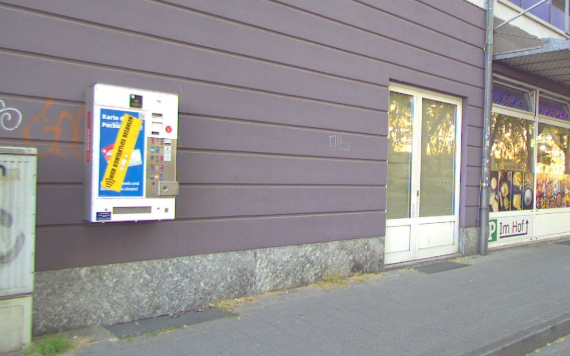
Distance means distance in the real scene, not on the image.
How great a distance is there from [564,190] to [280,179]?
7.80 metres

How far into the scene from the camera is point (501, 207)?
8.65 metres

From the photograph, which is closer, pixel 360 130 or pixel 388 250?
pixel 360 130

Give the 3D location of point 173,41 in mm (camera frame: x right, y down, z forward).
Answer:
(-989, -1181, 4586)

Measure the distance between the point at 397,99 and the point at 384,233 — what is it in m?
1.79

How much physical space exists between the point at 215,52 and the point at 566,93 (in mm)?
8606

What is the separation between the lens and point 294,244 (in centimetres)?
551

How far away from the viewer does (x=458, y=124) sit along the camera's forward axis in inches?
300

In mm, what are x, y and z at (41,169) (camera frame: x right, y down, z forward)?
(-1834, -62, 3972)

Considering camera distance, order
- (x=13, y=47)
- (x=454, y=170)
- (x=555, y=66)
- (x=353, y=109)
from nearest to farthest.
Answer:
(x=13, y=47)
(x=353, y=109)
(x=454, y=170)
(x=555, y=66)

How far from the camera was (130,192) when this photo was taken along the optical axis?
4098mm

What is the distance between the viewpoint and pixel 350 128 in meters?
5.99

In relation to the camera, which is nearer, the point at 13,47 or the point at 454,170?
the point at 13,47

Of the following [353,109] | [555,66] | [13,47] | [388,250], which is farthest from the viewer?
[555,66]

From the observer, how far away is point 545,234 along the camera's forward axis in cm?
971

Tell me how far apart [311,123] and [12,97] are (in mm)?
2910

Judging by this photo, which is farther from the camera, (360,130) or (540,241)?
(540,241)

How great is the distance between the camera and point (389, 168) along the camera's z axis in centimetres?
669

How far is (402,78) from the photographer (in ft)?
21.8

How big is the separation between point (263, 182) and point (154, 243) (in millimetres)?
1270

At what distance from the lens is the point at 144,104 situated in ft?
13.6

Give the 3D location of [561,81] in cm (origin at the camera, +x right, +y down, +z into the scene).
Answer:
(563, -189, 973)

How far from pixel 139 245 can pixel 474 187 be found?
5.47 metres
